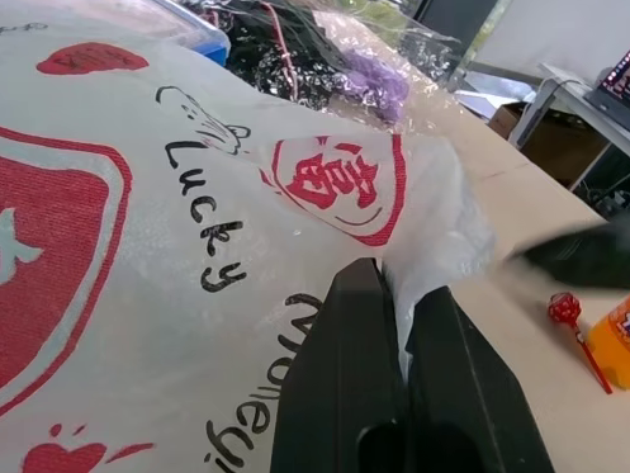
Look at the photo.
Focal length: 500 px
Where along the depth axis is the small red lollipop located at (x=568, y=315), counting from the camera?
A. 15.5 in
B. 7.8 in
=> A
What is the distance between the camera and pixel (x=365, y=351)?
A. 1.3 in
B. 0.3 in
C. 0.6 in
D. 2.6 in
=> D
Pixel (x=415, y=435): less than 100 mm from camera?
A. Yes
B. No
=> A
